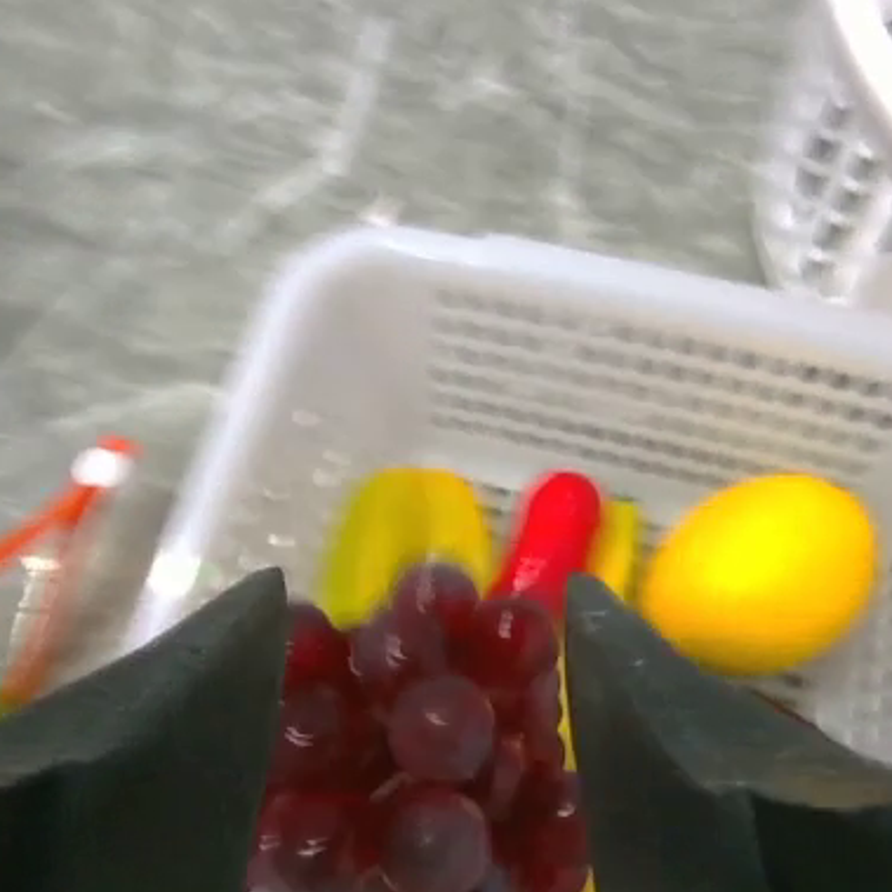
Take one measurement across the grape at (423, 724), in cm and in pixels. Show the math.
Real size ≈ 2.0 cm
Opposite edges: (384, 721), (492, 732)
Size in pixels = sqrt((492 - 384)^2 + (732 - 721)^2) = 109 px
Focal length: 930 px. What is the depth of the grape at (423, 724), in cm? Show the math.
Distance = focal length * real size / size in pixels = 930 * 2.0 / 109 = 17.1 cm
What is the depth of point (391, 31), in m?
0.474
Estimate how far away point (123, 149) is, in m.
0.452
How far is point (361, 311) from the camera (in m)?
0.318
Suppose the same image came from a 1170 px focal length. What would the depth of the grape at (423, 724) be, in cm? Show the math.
Distance = focal length * real size / size in pixels = 1170 * 2.0 / 109 = 21.5 cm
